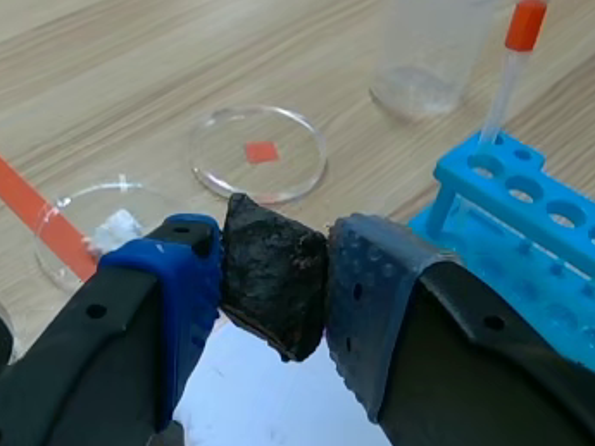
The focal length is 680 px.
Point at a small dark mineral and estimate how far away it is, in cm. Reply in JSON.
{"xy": [273, 257], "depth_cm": 14.0}
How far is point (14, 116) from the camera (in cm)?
47.1
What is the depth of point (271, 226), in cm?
14.0
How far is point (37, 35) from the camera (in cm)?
54.0
